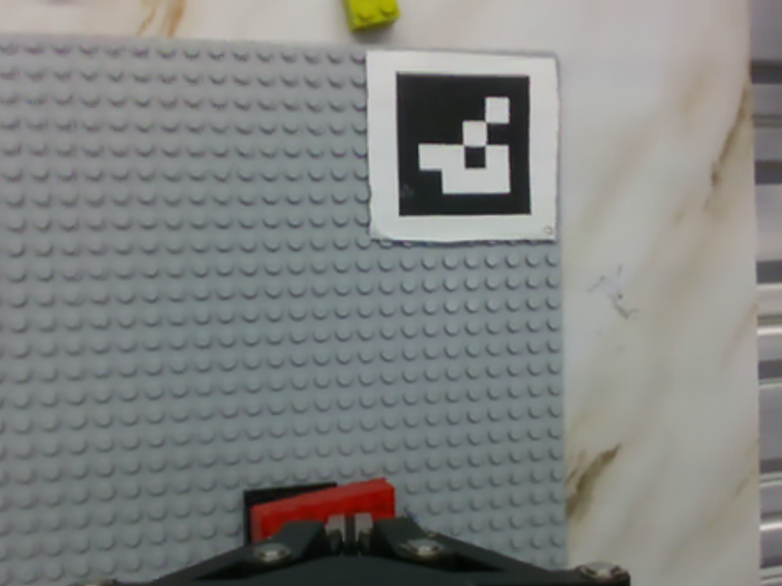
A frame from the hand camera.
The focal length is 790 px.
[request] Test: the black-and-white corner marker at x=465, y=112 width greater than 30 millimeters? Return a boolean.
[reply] true
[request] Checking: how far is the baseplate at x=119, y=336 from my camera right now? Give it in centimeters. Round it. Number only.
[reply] 26
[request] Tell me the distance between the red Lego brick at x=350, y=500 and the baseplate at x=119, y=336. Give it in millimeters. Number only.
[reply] 93
